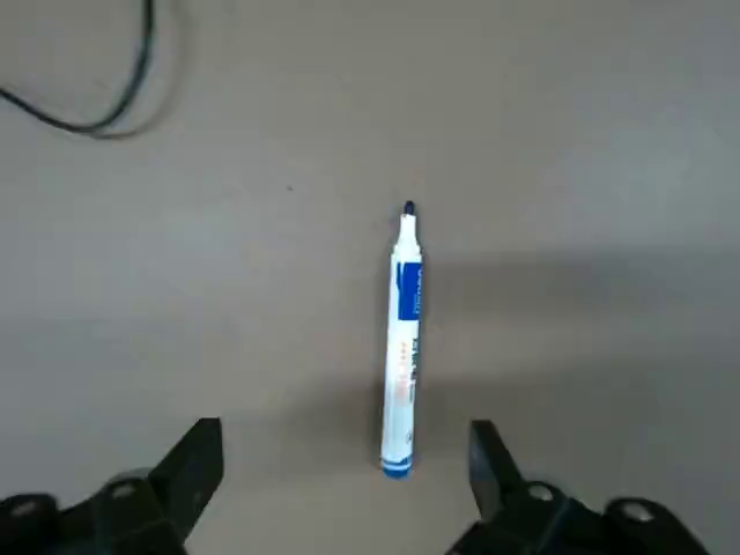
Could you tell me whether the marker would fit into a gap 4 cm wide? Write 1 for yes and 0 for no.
1
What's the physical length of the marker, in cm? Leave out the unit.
13.7
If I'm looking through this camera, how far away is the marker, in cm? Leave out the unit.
22.0
